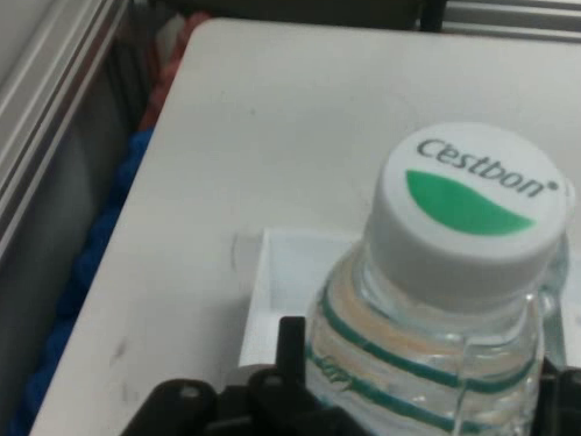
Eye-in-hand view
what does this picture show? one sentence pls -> A wrist-camera view of a clear C'estbon bottle at a black gripper, over a white surface with a white tray on it.
I want the one farther from the camera, point <325, 261> or point <33, 66>. -> point <33, 66>
Judging from the image, how far is point <33, 66> from the white box at <284, 294>, in m? A rough figure will do. -> 0.37
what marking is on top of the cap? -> It has the word C'estbon in dark lettering above a green leaf-like shape.
I'd like the distance from the camera to point <39, 300>. (Unit: m) A rough figure will do. -> 0.75
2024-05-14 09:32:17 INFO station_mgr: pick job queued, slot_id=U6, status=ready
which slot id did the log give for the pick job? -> The slot id in the log is U6.
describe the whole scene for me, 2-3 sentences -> A clear plastic bottle with a white cap is right in front of the camera, with black gripper parts around its lower end. Behind it is a shallow white tray or box on a white tabletop with a few scuffs. Metal rails run along the edges of the view, and something blue and something reddish show in the gap at the left.
Does the white box at <284, 294> lie farther from the camera than point <192, 88>? -> no
